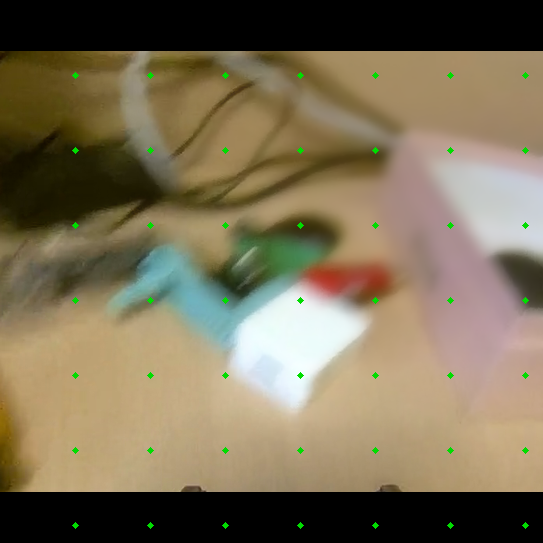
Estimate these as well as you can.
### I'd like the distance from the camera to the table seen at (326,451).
241 millimetres

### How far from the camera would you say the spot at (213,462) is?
229 millimetres

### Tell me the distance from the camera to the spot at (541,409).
268 millimetres

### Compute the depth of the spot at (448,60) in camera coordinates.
431 millimetres

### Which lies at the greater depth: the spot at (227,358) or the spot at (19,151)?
the spot at (19,151)

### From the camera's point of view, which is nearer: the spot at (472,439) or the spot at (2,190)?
the spot at (472,439)

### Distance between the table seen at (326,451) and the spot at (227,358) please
70 millimetres

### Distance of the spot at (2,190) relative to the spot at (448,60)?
340 millimetres

